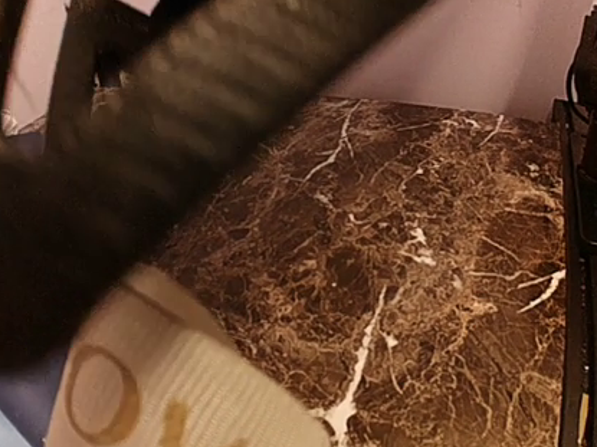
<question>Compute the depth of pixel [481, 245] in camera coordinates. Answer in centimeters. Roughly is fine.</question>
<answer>~34 centimeters</answer>
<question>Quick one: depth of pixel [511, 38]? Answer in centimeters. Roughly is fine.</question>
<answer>~53 centimeters</answer>
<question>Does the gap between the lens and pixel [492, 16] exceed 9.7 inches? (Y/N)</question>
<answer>Y</answer>
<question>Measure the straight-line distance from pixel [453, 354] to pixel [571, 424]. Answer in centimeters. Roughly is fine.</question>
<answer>~8 centimeters</answer>
